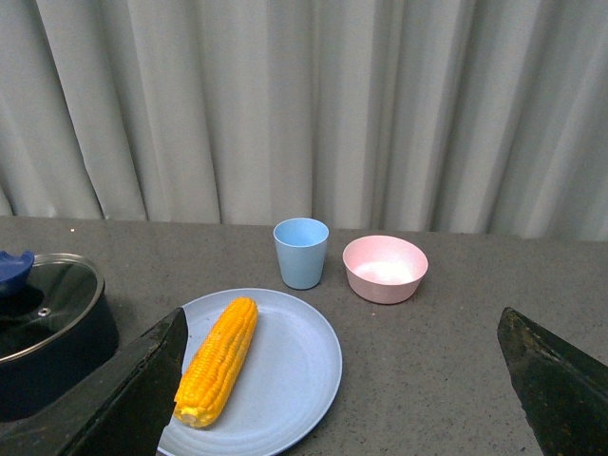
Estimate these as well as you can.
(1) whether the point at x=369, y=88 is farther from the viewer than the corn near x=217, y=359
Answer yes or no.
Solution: Yes
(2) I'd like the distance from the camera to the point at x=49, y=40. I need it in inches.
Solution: 21.6
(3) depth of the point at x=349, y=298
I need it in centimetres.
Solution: 53.2
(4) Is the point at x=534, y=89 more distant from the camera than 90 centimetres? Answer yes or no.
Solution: No
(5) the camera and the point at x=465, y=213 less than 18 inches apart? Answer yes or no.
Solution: No
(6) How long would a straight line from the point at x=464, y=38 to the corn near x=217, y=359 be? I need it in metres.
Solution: 0.554
